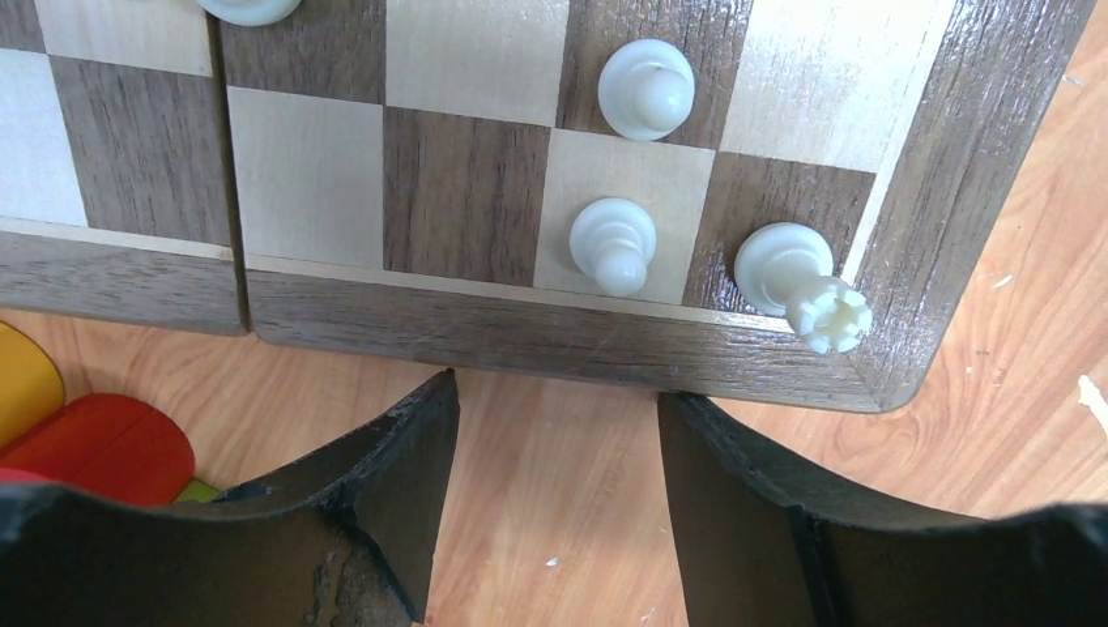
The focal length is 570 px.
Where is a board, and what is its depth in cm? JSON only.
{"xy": [429, 149], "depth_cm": 10.1}
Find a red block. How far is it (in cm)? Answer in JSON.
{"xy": [109, 447], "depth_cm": 14.2}
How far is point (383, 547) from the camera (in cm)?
8.4
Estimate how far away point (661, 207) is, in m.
0.106
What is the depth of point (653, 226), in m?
0.104
